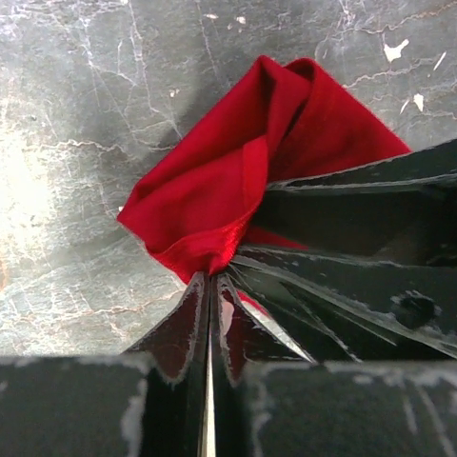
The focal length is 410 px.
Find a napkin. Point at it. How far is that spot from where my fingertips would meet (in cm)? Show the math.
Where the fingertips would meet: pixel (210, 281), depth ≈ 14.9 cm
Napkin: pixel (225, 180), depth ≈ 14.0 cm
Ahead = object depth - fingertip depth = 14.0 - 14.9 = -0.9 cm
Right of the fingertips ≈ 0.5 cm
Down from the fingertips ≈ -3.5 cm
Total distance = √(ahead² + right² + down²) = √((-0.9)² + 0.5² + (-3.5)²) = 3.6 cm
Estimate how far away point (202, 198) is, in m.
0.142
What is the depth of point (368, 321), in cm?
10.6
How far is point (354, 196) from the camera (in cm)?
12.3
